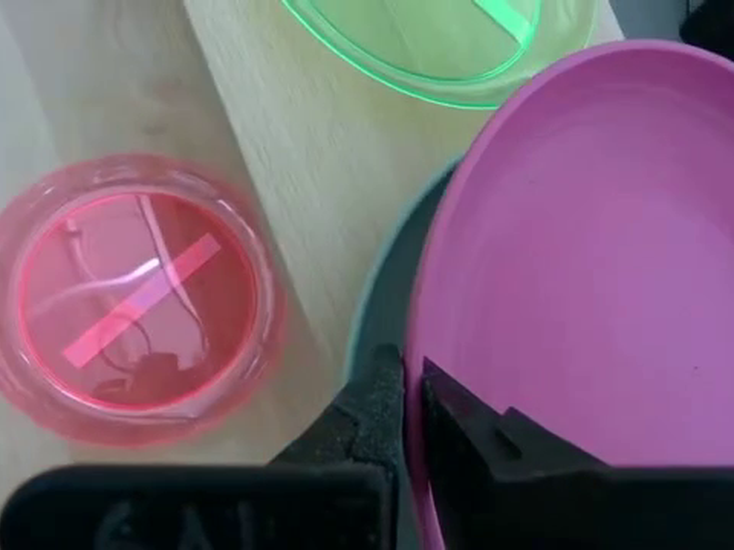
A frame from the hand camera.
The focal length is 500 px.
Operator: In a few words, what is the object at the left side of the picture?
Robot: A translucent red round container or lid
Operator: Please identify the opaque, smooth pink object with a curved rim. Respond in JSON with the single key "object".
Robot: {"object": "plate"}
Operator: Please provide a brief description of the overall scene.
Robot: A black gripper holds the rim of a pink plate, beneath which a dark teal round object is partly visible. A translucent red round item and a translucent green one, each with a straight bar across it, rest on a light wood-toned surface.
Operator: Roughly how far is the magenta plate seen at 624,262 from the spot at pixel 392,376 in the actual scene (metres)?
Robot: 0.096 m
Operator: Which one is farther, camera-wise: the spot at pixel 574,38 or the magenta plate seen at 624,262?
Robot: The spot at pixel 574,38
